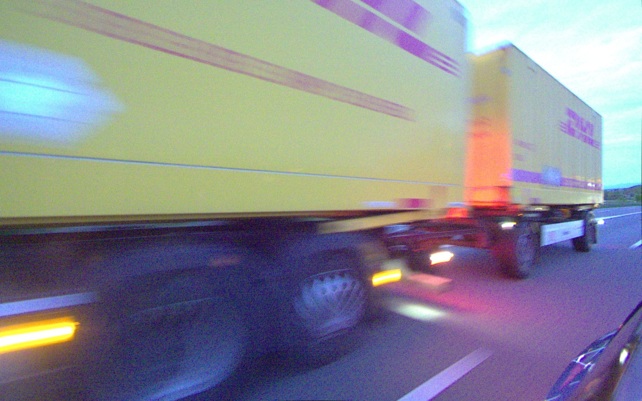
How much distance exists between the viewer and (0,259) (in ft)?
6.74

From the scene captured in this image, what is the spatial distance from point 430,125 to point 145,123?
302 cm

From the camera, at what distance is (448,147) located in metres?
4.08

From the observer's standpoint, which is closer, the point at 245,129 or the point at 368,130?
the point at 245,129

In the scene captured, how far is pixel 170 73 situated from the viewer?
194 cm

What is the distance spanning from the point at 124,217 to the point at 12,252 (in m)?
0.91

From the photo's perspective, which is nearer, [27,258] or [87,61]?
[87,61]

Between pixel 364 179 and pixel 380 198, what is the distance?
28 cm

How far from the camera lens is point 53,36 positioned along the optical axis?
1.60 m

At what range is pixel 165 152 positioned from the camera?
1.95 metres

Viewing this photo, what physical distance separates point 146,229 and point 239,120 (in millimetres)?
1081

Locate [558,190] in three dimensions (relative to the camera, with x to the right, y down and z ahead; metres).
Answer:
(5.11, -0.13, 7.00)

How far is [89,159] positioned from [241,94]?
0.99m

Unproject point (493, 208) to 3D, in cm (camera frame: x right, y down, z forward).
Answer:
(345, 22, 648)

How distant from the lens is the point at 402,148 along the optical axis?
11.4ft

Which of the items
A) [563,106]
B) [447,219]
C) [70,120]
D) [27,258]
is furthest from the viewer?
[563,106]

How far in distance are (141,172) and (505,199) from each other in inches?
224

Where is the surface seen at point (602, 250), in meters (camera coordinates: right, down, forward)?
(7.99, 1.46, 9.28)

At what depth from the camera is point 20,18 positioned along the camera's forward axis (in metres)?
1.52

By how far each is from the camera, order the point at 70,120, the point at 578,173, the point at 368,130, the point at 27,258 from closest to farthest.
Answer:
the point at 70,120 → the point at 27,258 → the point at 368,130 → the point at 578,173

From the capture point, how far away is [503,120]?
575 centimetres

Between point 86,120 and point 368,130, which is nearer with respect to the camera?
point 86,120

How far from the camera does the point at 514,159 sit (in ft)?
18.3
